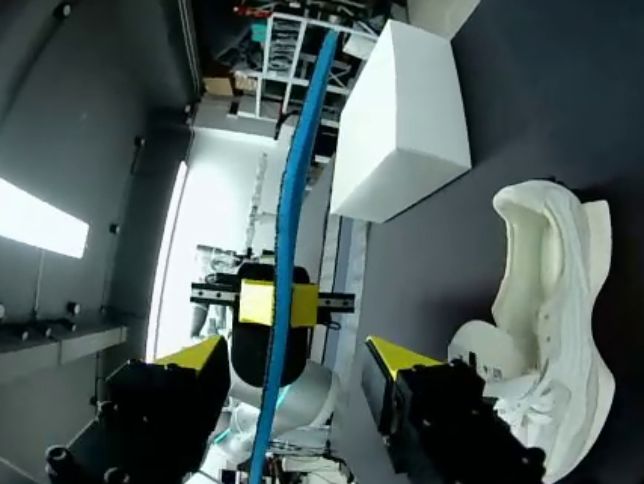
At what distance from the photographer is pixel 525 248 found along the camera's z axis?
0.26 metres

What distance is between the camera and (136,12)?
8.095ft

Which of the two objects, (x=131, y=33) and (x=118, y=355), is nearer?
(x=131, y=33)

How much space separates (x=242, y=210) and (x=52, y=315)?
126.12 inches

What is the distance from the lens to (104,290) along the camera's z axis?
401.3 centimetres

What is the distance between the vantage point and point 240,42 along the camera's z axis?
3026 millimetres

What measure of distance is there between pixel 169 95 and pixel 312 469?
5.14 meters

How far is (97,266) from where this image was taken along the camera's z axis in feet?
12.25

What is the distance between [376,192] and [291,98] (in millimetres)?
4637

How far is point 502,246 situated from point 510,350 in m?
0.20

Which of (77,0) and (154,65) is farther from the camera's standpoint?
(154,65)

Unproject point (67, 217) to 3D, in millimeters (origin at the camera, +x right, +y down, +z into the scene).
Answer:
(-1775, -142, 1689)

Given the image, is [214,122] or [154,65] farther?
[214,122]

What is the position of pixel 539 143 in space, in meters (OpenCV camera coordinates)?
(0.275, -0.116, 0.315)

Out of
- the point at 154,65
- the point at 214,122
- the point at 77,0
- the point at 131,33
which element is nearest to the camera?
the point at 77,0

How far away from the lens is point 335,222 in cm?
138.0

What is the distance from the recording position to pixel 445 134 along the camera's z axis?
1.490ft

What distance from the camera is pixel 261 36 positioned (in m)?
2.96

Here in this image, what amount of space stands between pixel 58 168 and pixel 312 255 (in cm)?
292.7

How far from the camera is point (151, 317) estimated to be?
4.19 m

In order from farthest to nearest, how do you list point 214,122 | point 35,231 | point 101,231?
point 214,122
point 101,231
point 35,231

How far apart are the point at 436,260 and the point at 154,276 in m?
4.67

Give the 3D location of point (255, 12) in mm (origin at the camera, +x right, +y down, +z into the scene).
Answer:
(-634, -2323, 2554)
